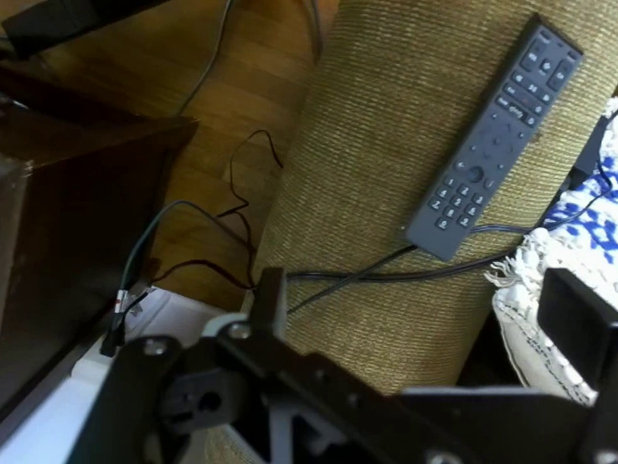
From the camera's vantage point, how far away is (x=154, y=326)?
3.380 feet

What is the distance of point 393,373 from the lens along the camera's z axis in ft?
1.363

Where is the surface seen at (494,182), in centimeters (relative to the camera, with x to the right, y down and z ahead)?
(13.5, -3.6, 34.0)

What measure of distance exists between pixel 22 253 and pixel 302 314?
0.283 metres

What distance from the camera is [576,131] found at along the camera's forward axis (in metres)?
0.373

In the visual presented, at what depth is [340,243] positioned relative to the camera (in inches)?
15.43

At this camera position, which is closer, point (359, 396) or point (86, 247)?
point (359, 396)

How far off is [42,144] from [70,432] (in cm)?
45.0

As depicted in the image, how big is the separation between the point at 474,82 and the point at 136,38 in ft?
2.989

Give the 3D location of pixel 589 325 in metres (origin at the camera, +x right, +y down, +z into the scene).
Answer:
(0.077, 0.026, 0.128)

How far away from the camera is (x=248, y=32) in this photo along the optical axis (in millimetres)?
1033

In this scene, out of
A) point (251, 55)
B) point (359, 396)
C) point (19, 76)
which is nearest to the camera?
point (359, 396)

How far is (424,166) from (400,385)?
19.8 cm

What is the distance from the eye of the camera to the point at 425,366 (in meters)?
0.424

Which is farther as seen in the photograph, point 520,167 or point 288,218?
point 288,218

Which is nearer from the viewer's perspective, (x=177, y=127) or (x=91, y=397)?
(x=91, y=397)

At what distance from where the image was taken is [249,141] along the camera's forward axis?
1.097 m

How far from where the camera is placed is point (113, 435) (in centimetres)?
8.3

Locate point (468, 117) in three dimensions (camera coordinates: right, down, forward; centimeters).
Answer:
(11.9, -8.5, 34.7)

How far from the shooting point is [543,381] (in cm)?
38.5

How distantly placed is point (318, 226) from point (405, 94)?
126mm

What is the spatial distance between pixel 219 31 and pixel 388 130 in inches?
31.60

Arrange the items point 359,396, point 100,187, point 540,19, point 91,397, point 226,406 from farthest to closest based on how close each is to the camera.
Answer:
point 91,397
point 100,187
point 540,19
point 226,406
point 359,396
